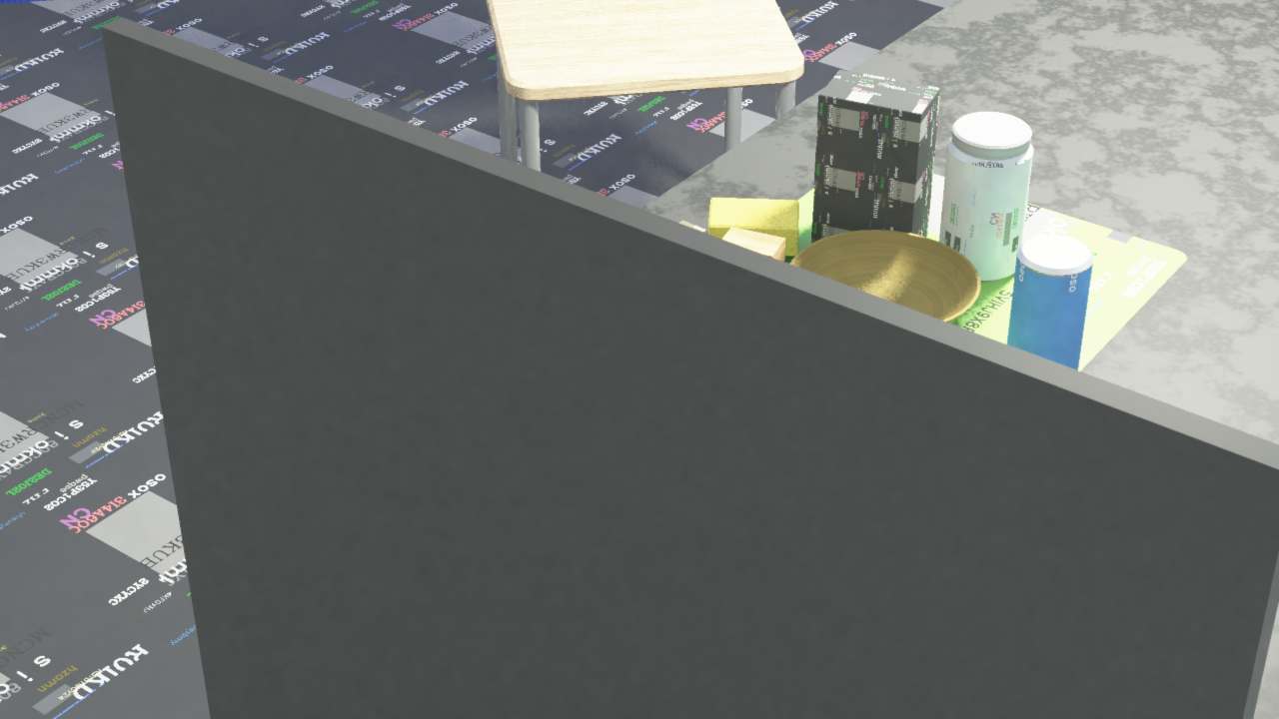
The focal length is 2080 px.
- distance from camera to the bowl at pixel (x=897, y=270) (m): 2.00
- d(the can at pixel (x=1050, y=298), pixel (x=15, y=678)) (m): 1.47
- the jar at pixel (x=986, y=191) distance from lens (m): 1.94
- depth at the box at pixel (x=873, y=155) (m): 1.99
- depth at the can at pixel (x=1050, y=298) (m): 1.80
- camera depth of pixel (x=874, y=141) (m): 1.98
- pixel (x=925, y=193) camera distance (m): 2.03
